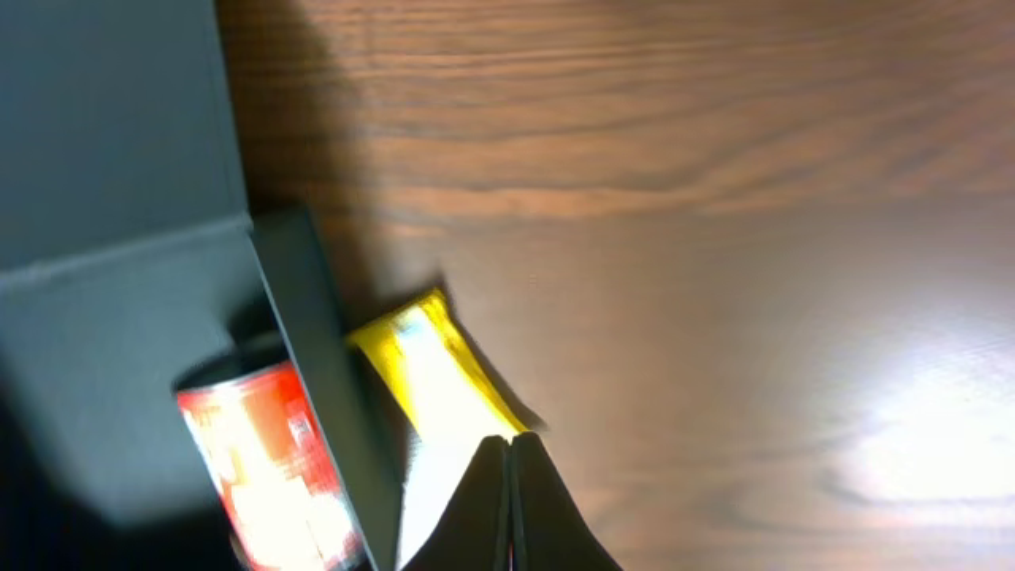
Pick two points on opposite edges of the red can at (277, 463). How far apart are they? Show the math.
True span: about 4.9 cm
Edge pixels: (217, 490), (323, 443)
Span in pixels = sqrt((323 - 217)^2 + (490 - 443)^2) = 116 px
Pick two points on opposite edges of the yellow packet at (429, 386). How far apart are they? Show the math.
True span: about 4.7 cm
Edge pixels: (400, 404), (475, 358)
Span in pixels = sqrt((475 - 400)^2 + (404 - 358)^2) = 88 px
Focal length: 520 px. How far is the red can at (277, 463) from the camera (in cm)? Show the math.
Distance = focal length * true span / span in pixels = 520 * 4.9 / 116 = 22.0 cm
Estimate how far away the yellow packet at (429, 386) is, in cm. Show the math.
Distance = focal length * true span / span in pixels = 520 * 4.7 / 88 = 27.8 cm
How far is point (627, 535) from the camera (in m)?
0.338
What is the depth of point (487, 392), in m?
0.293
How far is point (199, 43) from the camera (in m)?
0.194
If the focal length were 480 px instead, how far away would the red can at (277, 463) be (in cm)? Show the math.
Distance = focal length * true span / span in pixels = 480 * 4.9 / 116 = 20.3 cm
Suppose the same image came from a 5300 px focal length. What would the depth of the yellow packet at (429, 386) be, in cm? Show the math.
Distance = focal length * true span / span in pixels = 5300 * 4.7 / 88 = 283.1 cm
